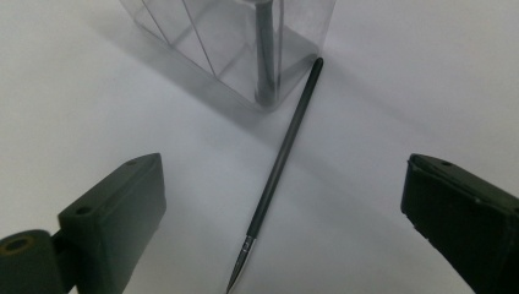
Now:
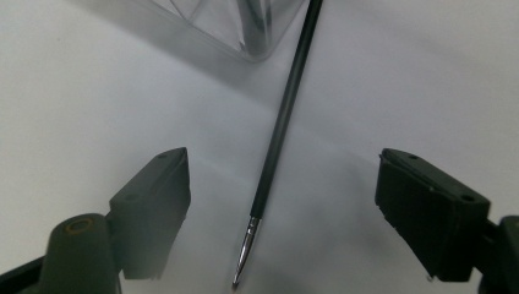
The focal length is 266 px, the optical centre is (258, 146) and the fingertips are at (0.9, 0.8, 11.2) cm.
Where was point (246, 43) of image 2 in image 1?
[259, 95]
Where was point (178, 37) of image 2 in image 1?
[207, 88]
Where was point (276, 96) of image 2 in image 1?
[278, 139]
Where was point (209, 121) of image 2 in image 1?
[222, 154]
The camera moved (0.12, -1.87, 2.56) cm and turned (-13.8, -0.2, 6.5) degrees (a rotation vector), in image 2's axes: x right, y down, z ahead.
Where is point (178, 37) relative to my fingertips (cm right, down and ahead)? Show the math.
In image 1: (207, 88)
Lens distortion: small
Without the rotation = (207, 88) rotated by (13.8, 0.2, -6.5) degrees = (193, 23)
Disparity in x = 193 - 178 = 15 px
Pixels from centre = 193 - 258 = -65 px
Depth = (focal length * move right - pixels from centre * move ahead) / disparity = (266 * 0.12 - (-65) * 2.56) / 15 = (31.92 - (-166.4)) / 15 = 198.32 / 15 = 13.2 cm
Right of the camera = (x - centre x) * depth / focal length = (178 - 258) * 13.2 / 266 = -4.0 cm
Down from the camera = (y - centre y) * depth / focal length = (37 - 146) * 13.2 / 266 = -5.4 cm
From the fingertips = (right, down, depth) - fingertips = (-4.0, -5.4, 13.2) - (0.9, 0.8, 11.2) = (-4.9, -6.2, 2.0) cm
Between the fingers? no
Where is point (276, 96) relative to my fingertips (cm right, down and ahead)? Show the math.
In image 1: (278, 139)
Lens distortion: small
Without the rotation = (278, 139) rotated by (13.8, 0.2, -6.5) degrees = (275, 71)
Disparity in y = 71 - 96 = -25 px
Pixels from centre = 71 - 146 = -75 px
Depth = (focal length * move down - pixels from centre * move ahead) / disparity = (266 * (-1.87) - (-75) * 2.56) / (-25) = (-497.42 - (-192)) / (-25) = -305.42 / (-25) = 12.2 cm
Right of the camera = (x - centre x) * depth / focal length = (276 - 258) * 12.2 / 266 = 0.8 cm
Down from the camera = (y - centre y) * depth / focal length = (96 - 146) * 12.2 / 266 = -2.3 cm
From the fingertips = (right, down, depth) - fingertips = (0.8, -2.3, 12.2) - (0.9, 0.8, 11.2) = (-0.1, -3.1, 1.0) cm
Between the fingers? no
